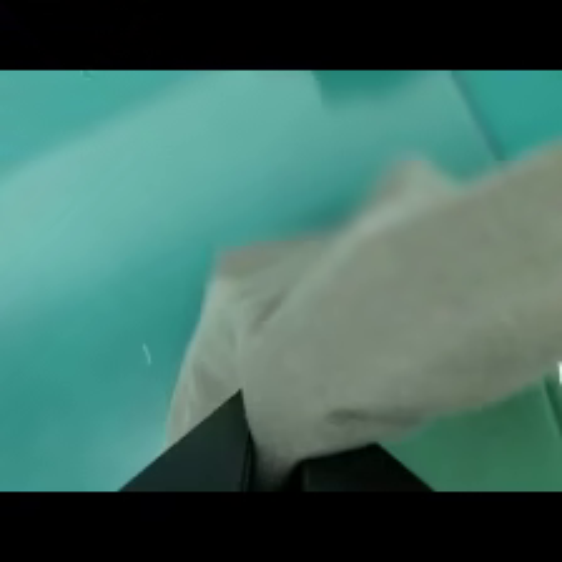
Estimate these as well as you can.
<question>What depth would a depth sensor at the camera report for the spot at pixel <166, 465>, in centimetres?</question>
<answer>11.4cm</answer>
<question>Taking depth into account, what's the distance between the spot at pixel <229, 467> and the spot at pixel <344, 467>, in centimetres?</question>
<answer>2.6cm</answer>
<question>I'd like the distance from the camera to the spot at pixel <344, 467>. In centimetres, please.</question>
<answer>12.5cm</answer>
<question>distance from the spot at pixel <402, 475> to the spot at pixel <199, 445>, in centimetres?</question>
<answer>4.3cm</answer>
<question>Estimate how far the spot at pixel <395, 475> lies from the spot at pixel <166, 465> in the physical scene. In centimetres, please.</question>
<answer>4.5cm</answer>
